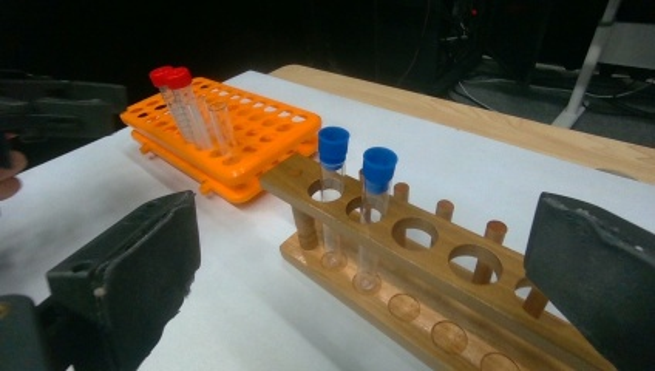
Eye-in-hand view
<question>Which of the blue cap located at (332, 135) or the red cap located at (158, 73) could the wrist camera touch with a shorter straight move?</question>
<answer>the blue cap</answer>
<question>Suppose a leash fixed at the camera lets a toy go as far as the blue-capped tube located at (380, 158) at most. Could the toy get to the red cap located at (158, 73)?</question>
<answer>no</answer>
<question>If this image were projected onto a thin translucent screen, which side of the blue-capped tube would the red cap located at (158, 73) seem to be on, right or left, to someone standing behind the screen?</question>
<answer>right</answer>
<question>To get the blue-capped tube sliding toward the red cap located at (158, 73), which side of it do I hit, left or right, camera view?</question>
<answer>right</answer>
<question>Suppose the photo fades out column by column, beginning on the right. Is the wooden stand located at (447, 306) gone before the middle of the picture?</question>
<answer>yes</answer>
